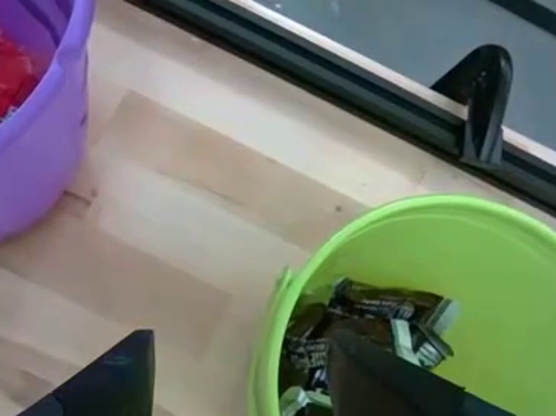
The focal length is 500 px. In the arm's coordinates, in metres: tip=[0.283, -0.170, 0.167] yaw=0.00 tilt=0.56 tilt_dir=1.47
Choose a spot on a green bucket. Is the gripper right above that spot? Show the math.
Green bucket: pixel (484, 329)
Where the gripper would land: (204, 365)
Offset right in the image ≈ 0.140 m
Offset up in the image ≈ 0.017 m
Image right, in the arm's axes = (cos(yaw), sin(yaw)) = (cos(0.00), sin(0.00)) = (1.000, 0.000)
Image up, in the arm's axes = (-sin(yaw), cos(yaw)) = (0.000, 1.000)
Move = offset right × image right + offset up × image up = 0.140 × (1.000, 0.000) + 0.017 × (0.000, 1.000) = (0.140, 0.017) m
Target = tip + move = (0.283, -0.170) + (0.140, 0.017) = (0.423, -0.153) m
Length of the move = √(0.140² + 0.017²) = 0.141 m
Lined up (within 0.02 m)? 0.141 ≥ 0.02, so no
